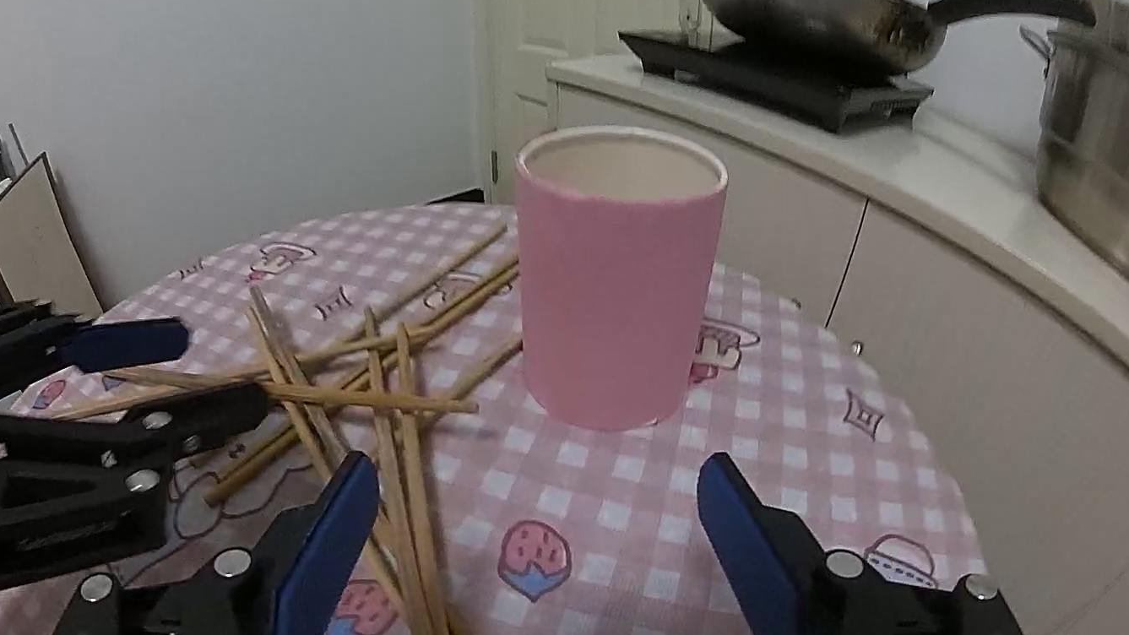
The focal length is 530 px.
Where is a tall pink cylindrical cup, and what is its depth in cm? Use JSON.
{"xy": [620, 210], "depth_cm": 15.8}
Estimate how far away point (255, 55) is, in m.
1.164
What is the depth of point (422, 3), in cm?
134.8
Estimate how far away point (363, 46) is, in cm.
133.3
